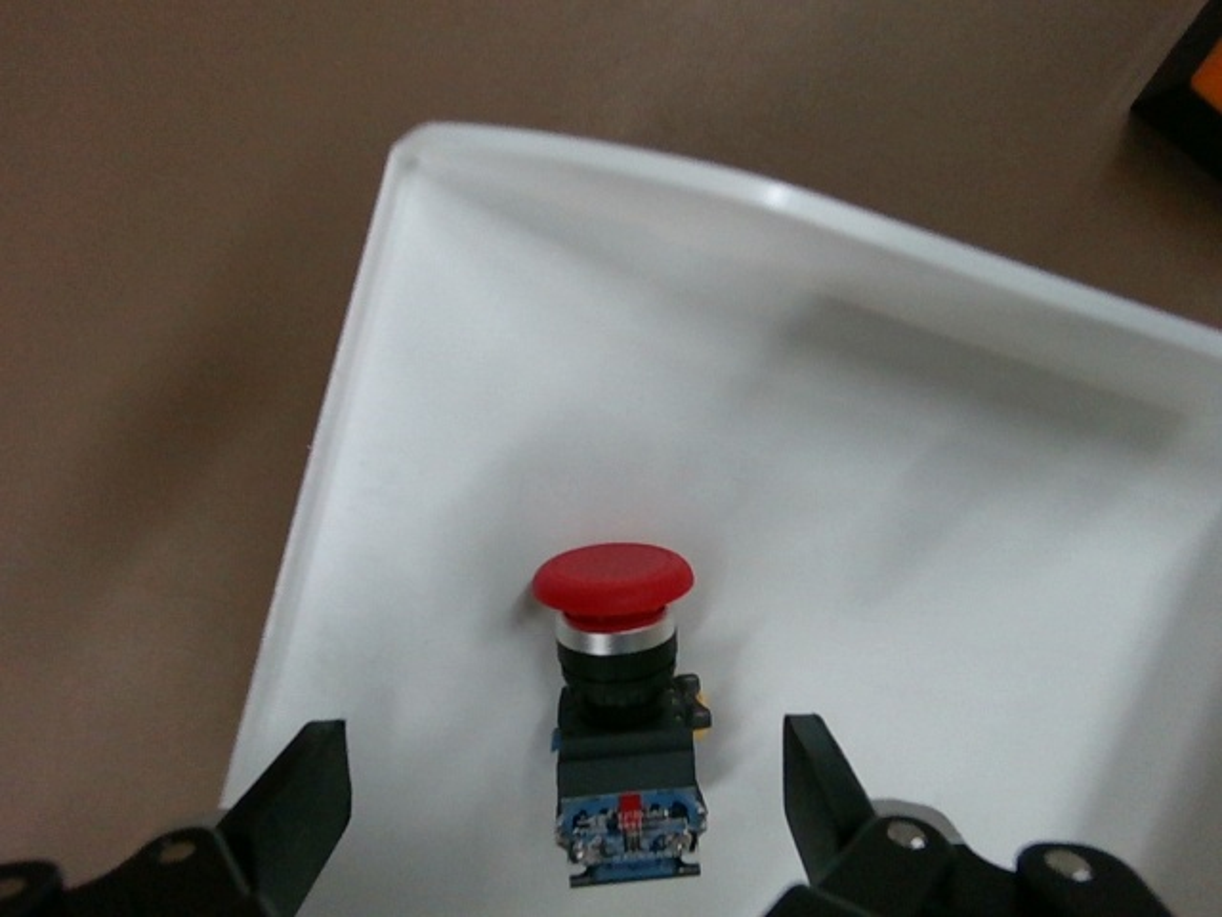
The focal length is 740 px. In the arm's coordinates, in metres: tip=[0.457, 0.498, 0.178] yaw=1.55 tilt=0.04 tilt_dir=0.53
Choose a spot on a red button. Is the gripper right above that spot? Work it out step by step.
Red button: at (608, 587)
Where the gripper would land: (569, 678)
Gap right in the picture ≈ 0.010 m
Gap up in the picture ≈ 0.025 m
Picture right, in the arm's axes = (cos(yaw), sin(yaw)) = (cos(1.55), sin(1.55)) = (0.021, 1.000)
Picture up, in the arm's axes = (-sin(yaw), cos(yaw)) = (-1.000, 0.021)
Move = gap right × picture right + gap up × picture up = 0.010 × (0.021, 1.000) + 0.025 × (-1.000, 0.021) = (-0.025, 0.011) m
New position = tip + move = (0.457, 0.498) + (-0.025, 0.011) = (0.432, 0.509) m
Distance to move = √((-0.025)² + 0.011²) = 0.027 m
Lined up (within 0.02 m)? 0.027 ≥ 0.02, so no
